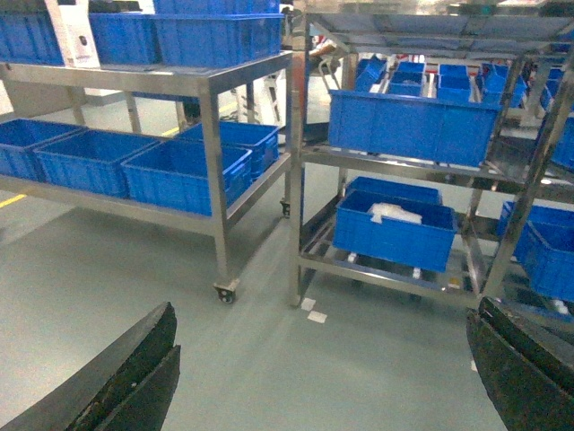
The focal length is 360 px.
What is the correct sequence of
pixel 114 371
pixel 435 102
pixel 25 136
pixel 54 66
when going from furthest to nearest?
pixel 25 136 > pixel 54 66 > pixel 435 102 > pixel 114 371

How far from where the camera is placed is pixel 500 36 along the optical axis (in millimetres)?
1014

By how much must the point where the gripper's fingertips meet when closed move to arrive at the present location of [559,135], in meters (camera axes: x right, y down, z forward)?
(0.631, -0.240, 0.775)

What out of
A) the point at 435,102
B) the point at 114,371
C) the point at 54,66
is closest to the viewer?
the point at 114,371

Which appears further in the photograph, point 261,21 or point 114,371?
point 261,21

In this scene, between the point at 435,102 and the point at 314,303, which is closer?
the point at 435,102

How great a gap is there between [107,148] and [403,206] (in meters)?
1.464

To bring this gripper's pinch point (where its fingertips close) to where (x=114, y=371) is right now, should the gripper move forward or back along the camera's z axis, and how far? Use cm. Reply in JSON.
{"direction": "back", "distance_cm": 2.8}

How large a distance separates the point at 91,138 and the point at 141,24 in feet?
2.441

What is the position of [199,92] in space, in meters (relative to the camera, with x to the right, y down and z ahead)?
(-0.285, -0.394, 1.076)

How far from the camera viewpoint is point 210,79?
106.3cm

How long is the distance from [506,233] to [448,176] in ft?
0.783

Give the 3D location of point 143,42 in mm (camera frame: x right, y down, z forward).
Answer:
(-569, -684, 1355)

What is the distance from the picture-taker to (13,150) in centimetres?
156.6

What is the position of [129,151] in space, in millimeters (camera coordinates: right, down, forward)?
(-817, -361, 1781)

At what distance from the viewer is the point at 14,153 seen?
5.162 feet

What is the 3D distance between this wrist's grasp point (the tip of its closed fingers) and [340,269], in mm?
1230

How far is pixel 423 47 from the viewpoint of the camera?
1.313 m

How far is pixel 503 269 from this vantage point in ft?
3.566

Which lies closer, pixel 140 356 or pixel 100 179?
pixel 140 356

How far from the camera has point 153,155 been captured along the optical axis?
1593mm

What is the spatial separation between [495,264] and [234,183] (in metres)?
0.944

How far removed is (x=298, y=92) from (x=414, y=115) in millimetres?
342

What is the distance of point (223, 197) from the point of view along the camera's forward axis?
1.277 metres

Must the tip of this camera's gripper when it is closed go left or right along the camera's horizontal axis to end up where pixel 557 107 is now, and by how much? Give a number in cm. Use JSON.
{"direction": "right", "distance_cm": 60.7}

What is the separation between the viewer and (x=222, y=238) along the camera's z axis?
52.70 inches

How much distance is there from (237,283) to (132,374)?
145.1 cm
